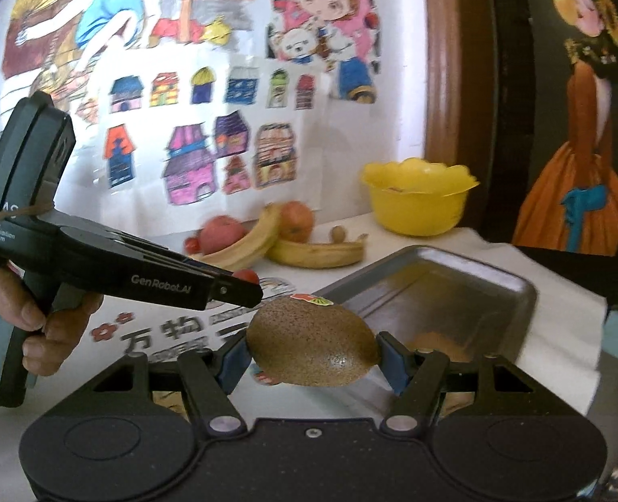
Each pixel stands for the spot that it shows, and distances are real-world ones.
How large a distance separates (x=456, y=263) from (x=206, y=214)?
14.38 inches

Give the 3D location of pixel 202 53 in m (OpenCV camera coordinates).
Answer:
(-0.147, -0.274, 0.331)

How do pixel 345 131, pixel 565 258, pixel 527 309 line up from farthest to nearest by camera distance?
pixel 565 258 > pixel 345 131 > pixel 527 309

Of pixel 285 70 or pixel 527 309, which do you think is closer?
pixel 527 309

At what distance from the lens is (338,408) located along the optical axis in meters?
0.19

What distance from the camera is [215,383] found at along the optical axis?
2.83 inches

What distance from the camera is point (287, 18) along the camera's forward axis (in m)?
0.38

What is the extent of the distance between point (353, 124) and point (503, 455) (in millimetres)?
582

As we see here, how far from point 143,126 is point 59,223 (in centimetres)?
28.3

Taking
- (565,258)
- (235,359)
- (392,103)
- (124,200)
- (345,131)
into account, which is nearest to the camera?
(235,359)

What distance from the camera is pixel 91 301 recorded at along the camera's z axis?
0.14m

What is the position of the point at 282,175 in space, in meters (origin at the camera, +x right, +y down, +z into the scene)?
(-0.044, -0.124, 0.482)

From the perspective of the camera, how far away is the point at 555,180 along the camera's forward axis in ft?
2.11

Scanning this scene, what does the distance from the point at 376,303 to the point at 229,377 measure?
24.5 centimetres

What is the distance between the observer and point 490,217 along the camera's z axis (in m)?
0.72

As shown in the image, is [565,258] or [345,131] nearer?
[345,131]

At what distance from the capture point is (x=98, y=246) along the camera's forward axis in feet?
0.35

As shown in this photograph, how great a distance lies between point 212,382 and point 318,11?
22.39 inches

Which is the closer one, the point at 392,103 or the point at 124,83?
the point at 124,83

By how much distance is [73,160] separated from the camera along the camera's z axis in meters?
0.28

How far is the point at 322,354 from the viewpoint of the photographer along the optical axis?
11.4 centimetres

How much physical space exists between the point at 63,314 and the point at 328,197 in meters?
0.49

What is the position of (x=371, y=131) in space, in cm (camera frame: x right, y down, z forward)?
(12.8, -24.7, 57.8)
